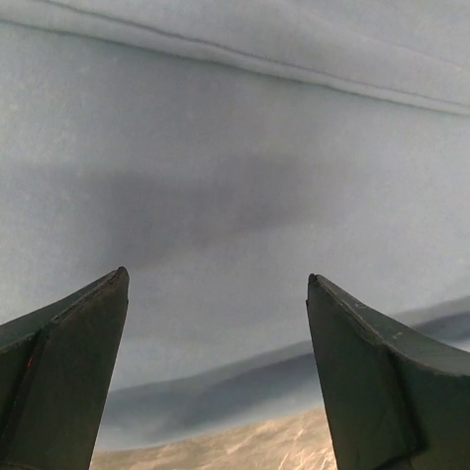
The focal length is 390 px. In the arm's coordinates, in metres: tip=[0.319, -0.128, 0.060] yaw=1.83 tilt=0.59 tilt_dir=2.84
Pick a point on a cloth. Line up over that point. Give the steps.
Cloth: pixel (78, 155)
Spot straight below the gripper: (187, 234)
Gap right in the image ≈ -0.045 m
Gap up in the image ≈ 0.041 m
Image right, in the arm's axes = (cos(yaw), sin(yaw)) = (cos(1.83), sin(1.83)) = (-0.256, 0.967)
Image up, in the arm's axes = (-sin(yaw), cos(yaw)) = (-0.967, -0.256)
Move = gap right · image right + gap up · image up = -0.045 · (-0.256, 0.967) + 0.041 · (-0.967, -0.256) = (-0.028, -0.054) m
New position = tip + move = (0.319, -0.128) + (-0.028, -0.054) = (0.291, -0.182) m
Length of the move = √((-0.028)² + (-0.054)²) = 0.061 m
Already lined up (within 0.02 m)? 0.061 ≥ 0.02, so no
